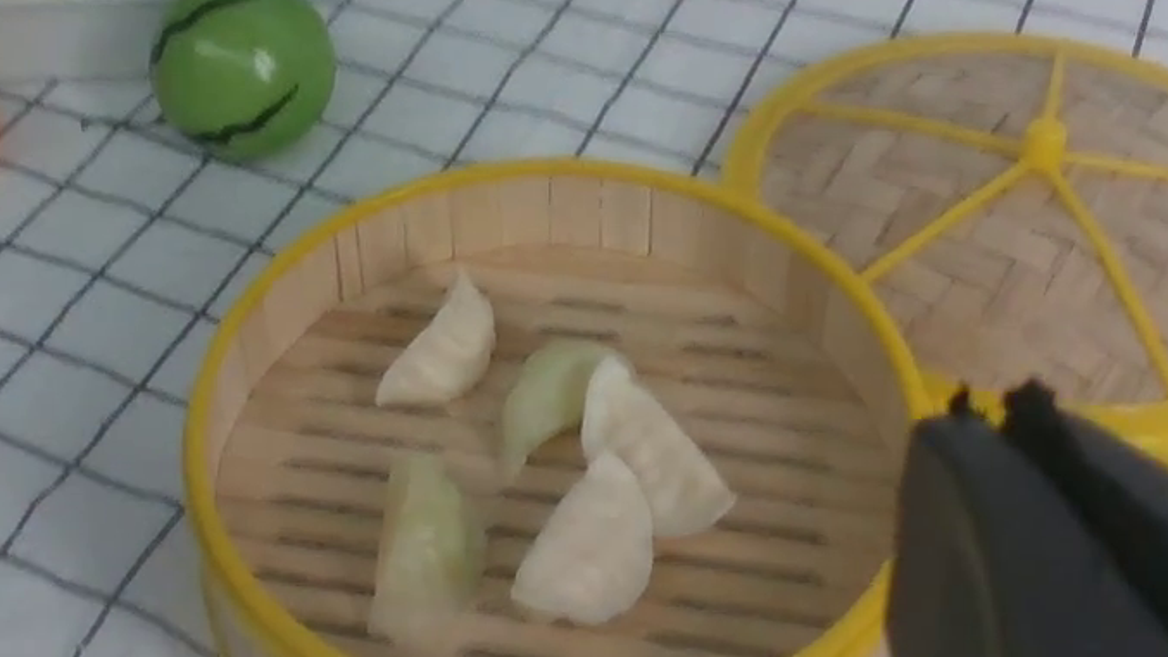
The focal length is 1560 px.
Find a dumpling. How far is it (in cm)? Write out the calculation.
Pixel: (589, 563)
Opposite edges: (557, 618), (638, 483)
Apparent size = √((638 − 557)² + (618 − 483)²) = 157 px
Physical size ≈ 4.7 cm
Distance = focal length × physical size ÷ apparent size = 1560 × 4.7 ÷ 157 = 46.7 cm
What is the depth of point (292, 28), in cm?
63.4
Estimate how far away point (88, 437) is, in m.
0.56
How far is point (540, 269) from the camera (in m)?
0.57
